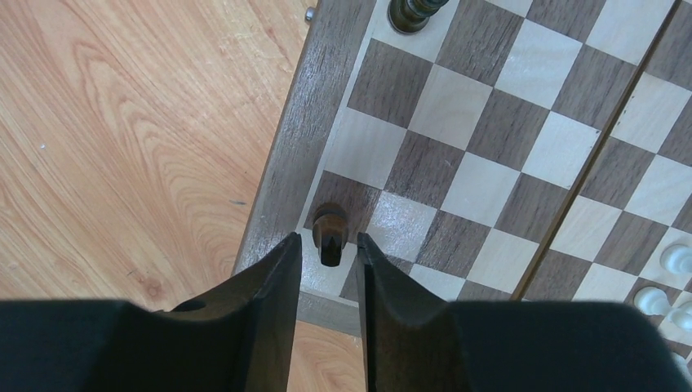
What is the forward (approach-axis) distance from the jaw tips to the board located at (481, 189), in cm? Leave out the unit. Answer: 3.1
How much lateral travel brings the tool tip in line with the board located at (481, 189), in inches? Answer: right: 2.9
